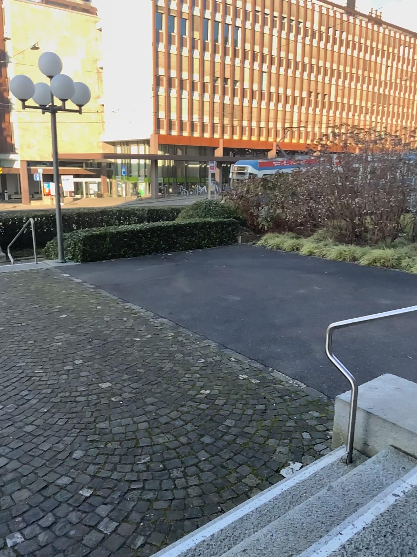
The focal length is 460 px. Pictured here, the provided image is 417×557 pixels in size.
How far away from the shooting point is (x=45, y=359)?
15.6 feet

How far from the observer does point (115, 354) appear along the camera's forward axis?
4.93 metres

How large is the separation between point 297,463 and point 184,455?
30.9 inches

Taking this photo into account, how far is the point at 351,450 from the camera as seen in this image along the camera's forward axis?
3062 millimetres

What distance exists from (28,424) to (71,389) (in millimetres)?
613

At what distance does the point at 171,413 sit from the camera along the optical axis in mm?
3820

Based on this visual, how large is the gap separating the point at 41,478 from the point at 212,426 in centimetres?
129

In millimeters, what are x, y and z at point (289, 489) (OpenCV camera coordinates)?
(480, 1280, 2730)

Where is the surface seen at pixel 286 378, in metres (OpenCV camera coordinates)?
(0.76, 1.02, 4.47)

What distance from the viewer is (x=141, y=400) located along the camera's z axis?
13.2 ft

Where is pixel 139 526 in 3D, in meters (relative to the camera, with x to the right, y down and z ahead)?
(-0.39, 1.43, 2.60)

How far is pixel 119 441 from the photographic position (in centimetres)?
341

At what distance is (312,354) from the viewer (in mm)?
4945

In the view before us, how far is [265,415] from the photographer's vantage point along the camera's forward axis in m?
3.79

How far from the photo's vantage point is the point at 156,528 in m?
2.58

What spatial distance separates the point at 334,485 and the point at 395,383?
3.48ft
